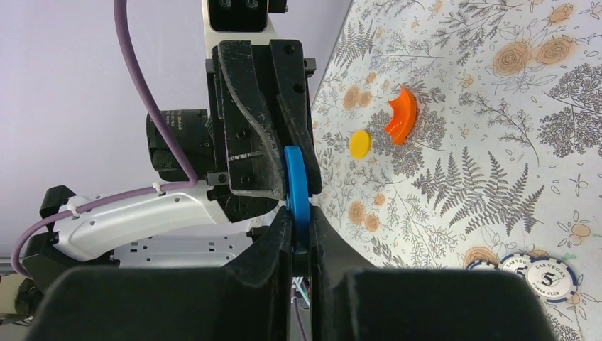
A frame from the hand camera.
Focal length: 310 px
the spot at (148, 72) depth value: 23.9 inches.
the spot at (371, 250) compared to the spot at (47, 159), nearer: The spot at (371, 250).
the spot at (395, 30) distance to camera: 20.2 inches.
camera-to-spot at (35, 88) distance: 21.4 inches.
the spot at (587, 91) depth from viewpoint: 11.3 inches.
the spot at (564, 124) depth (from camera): 11.7 inches.
